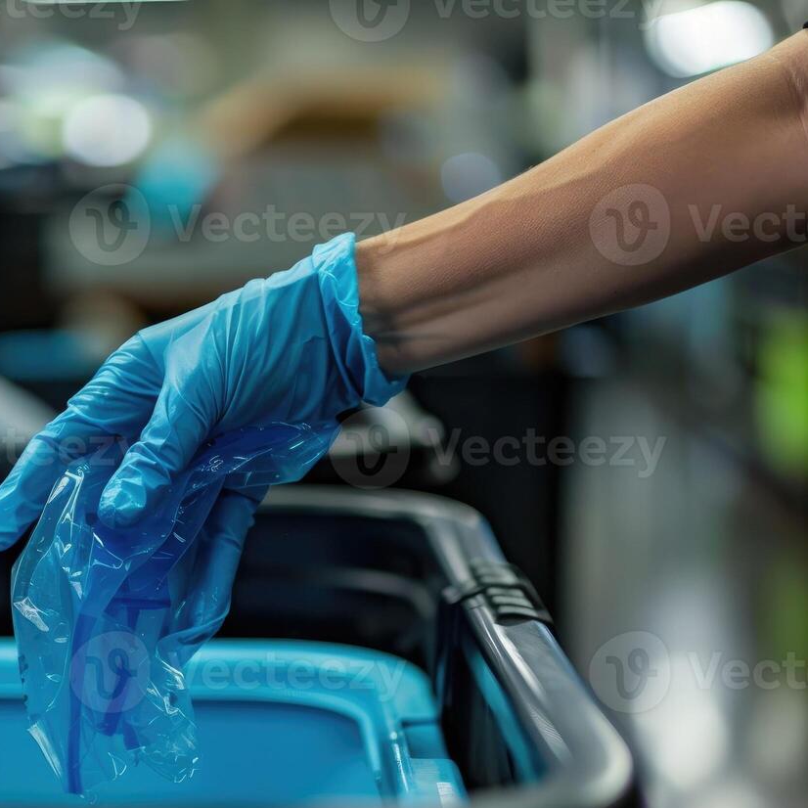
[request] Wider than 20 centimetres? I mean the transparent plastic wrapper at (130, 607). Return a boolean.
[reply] False
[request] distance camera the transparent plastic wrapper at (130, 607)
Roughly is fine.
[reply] The depth at the transparent plastic wrapper at (130, 607) is 73 centimetres.
